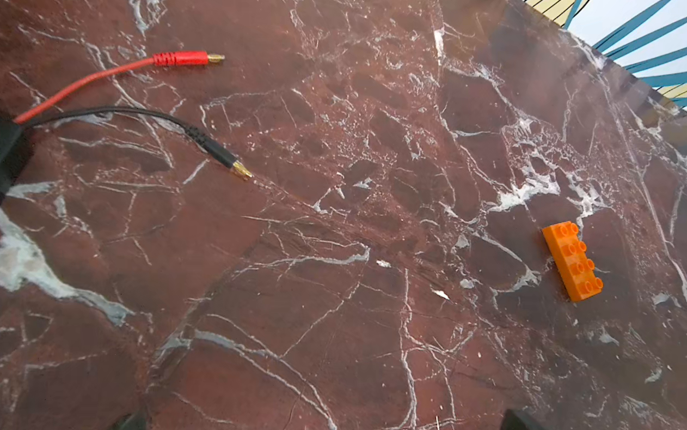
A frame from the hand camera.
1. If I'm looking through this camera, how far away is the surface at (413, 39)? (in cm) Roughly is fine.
36 cm
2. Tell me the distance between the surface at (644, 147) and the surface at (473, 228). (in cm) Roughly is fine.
36 cm
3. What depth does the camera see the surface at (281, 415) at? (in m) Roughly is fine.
0.19 m
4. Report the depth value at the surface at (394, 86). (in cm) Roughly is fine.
33 cm
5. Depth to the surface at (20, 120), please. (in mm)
180 mm
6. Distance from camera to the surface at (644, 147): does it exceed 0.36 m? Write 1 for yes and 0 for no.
1
